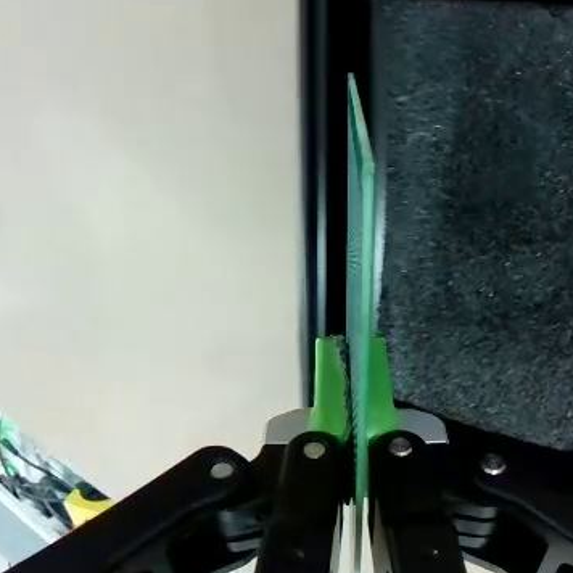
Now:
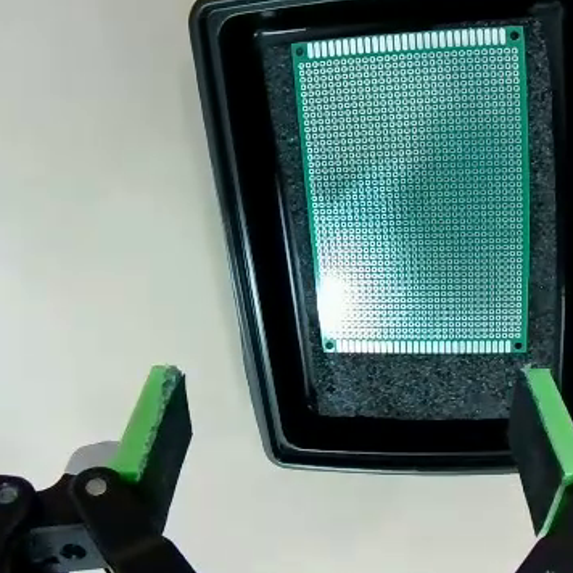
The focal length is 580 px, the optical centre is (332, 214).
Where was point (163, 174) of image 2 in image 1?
[265, 120]
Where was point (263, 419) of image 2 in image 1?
[309, 384]
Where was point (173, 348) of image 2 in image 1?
[247, 294]
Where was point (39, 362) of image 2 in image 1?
[123, 281]
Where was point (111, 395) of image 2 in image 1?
[183, 327]
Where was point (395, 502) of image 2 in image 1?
hidden
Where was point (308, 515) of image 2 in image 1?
hidden
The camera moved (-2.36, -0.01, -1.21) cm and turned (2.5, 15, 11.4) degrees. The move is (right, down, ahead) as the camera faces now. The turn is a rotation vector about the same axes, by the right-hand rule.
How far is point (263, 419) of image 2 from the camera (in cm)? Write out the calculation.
Same point in image 1: (309, 384)
Lens distortion: too large to triangulate
Depth: about 22.5 cm
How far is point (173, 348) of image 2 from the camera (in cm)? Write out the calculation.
Same point in image 1: (247, 294)
Lens distortion: too large to triangulate
Depth: about 26.1 cm
